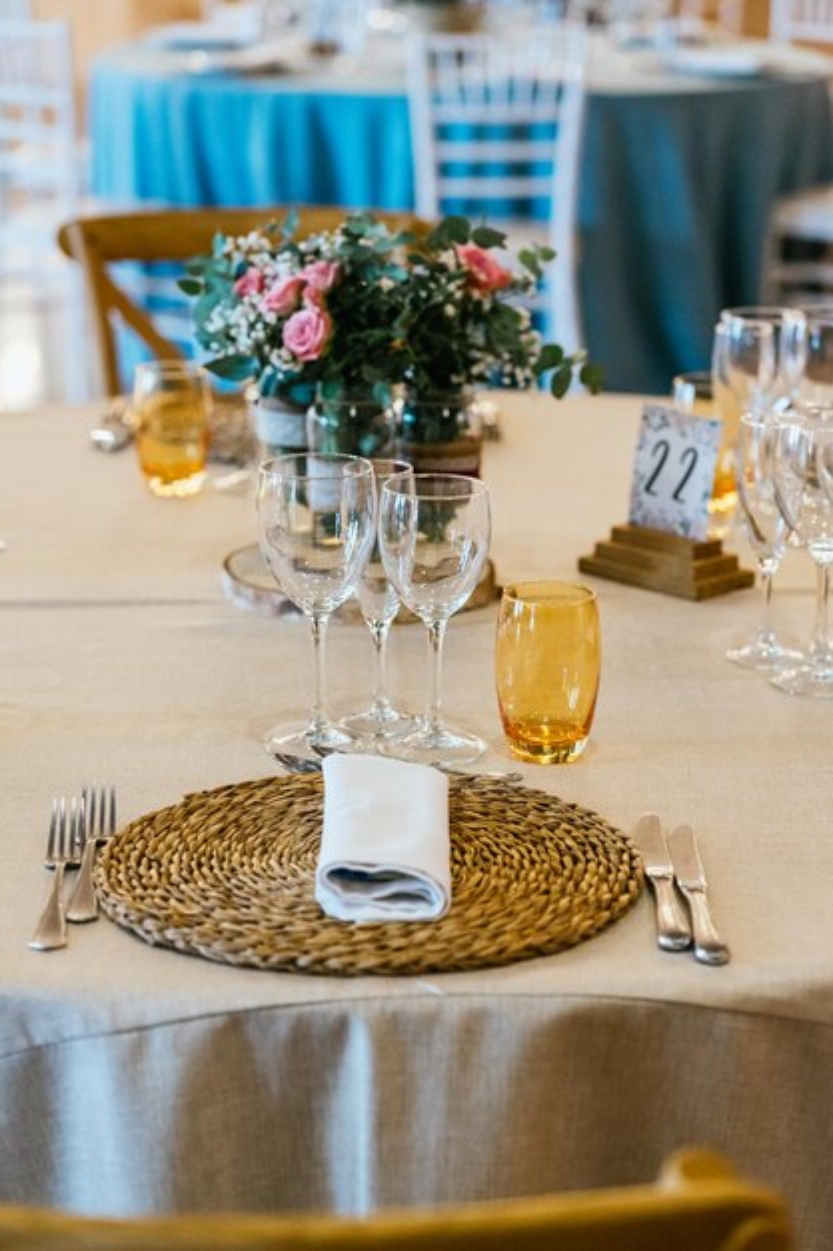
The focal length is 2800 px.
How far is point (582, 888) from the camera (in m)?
1.820
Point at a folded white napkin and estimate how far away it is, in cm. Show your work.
Pixel: (384, 842)
Edge pixels: (376, 756), (390, 920)
Span in the image = √((390 − 376)² + (920 − 756)²) = 165 px
Physical span ≈ 10.6 cm
Distance = focal length × physical span ÷ span in the image = 2800 × 10.6 ÷ 165 = 179.9 cm
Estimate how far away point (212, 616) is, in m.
2.379
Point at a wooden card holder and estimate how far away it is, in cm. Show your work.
Pixel: (666, 564)
Edge pixels: (582, 556), (754, 578)
Span in the image = √((754 − 582)² + (578 − 556)²) = 173 px
Physical span ≈ 15.2 cm
Distance = focal length × physical span ÷ span in the image = 2800 × 15.2 ÷ 173 = 246.0 cm
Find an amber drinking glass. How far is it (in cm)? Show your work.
Pixel: (548, 668)
Edge pixels: (546, 764), (548, 582)
Span in the image = √((548 − 546)² + (764 − 582)²) = 182 px
Physical span ≈ 13.2 cm
Distance = focal length × physical span ÷ span in the image = 2800 × 13.2 ÷ 182 = 203.1 cm
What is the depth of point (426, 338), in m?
2.395
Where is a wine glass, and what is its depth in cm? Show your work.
Pixel: (314, 558)
Edge pixels: (302, 754), (318, 458)
Span in the image = √((318 − 302)² + (754 − 458)²) = 296 px
Physical span ≈ 21.6 cm
Distance = focal length × physical span ÷ span in the image = 2800 × 21.6 ÷ 296 = 204.3 cm
